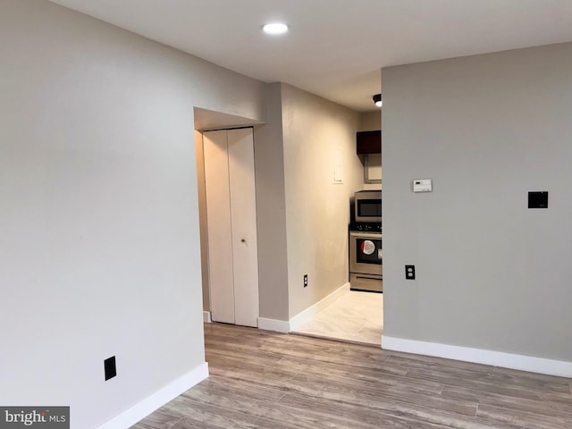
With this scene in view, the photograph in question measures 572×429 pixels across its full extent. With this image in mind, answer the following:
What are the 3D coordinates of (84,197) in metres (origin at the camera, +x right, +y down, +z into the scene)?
(-1.06, -0.09, 2.29)

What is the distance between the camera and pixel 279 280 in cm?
407

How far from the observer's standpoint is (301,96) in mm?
4270

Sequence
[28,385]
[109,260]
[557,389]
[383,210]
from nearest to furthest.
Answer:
[28,385] < [109,260] < [557,389] < [383,210]

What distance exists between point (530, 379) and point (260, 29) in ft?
9.70

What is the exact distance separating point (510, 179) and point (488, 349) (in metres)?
1.30

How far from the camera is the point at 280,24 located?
2.46 m

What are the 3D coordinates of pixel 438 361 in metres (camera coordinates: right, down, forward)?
(1.19, 1.15, 3.38)

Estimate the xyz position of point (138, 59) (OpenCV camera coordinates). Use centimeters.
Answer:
(-89, -94, 261)

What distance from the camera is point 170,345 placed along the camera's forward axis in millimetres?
2889

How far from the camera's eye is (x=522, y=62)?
3084mm

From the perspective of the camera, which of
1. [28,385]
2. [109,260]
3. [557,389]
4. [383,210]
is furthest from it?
[383,210]

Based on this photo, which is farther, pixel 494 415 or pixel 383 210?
pixel 383 210

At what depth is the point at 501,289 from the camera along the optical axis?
3.24 meters

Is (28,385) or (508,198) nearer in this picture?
(28,385)

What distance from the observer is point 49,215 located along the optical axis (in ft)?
6.91

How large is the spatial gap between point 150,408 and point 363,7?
8.68 ft

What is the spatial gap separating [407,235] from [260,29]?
6.42ft

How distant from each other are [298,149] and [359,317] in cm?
182

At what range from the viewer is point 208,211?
4.40 meters

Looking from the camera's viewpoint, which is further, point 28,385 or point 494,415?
point 494,415

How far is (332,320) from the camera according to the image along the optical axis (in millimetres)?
4379

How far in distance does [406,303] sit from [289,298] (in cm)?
109
